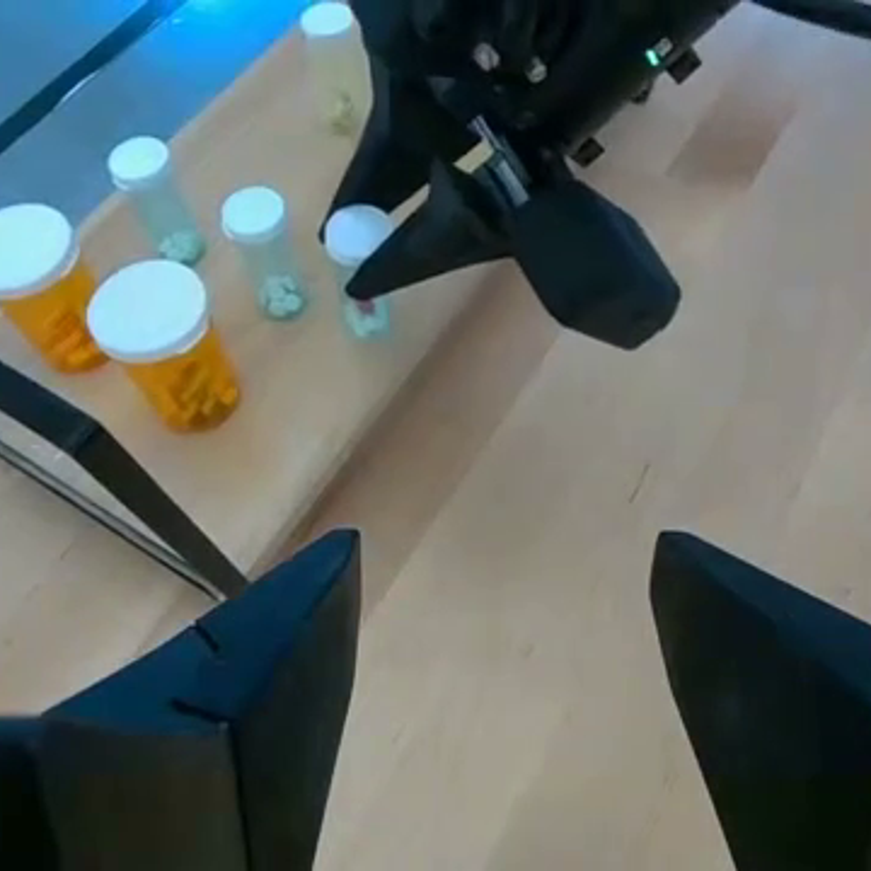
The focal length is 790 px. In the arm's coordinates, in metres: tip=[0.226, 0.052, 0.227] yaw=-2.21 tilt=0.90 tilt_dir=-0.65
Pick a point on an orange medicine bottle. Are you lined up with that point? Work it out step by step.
Orange medicine bottle: pixel (22, 267)
Where the gripper would land if lowered straight down: (457, 800)
Error right in the image ≈ -0.175 m
Error up in the image ≈ 0.180 m
Image right, in the arm's axes = (cos(yaw), sin(yaw)) = (cos(-2.21), sin(-2.21)) = (-0.597, -0.803)
Image up, in the arm's axes = (-sin(yaw), cos(yaw)) = (0.803, -0.597)
Move = error right · image right + error up · image up = -0.175 · (-0.597, -0.803) + 0.180 · (0.803, -0.597) = (0.249, 0.033) m
New position = tip + move = (0.226, 0.052) + (0.249, 0.033) = (0.475, 0.085) m
Distance to move = √(0.249² + 0.033²) = 0.251 m
Lined up (within 0.02 m)? 0.251 ≥ 0.02, so no
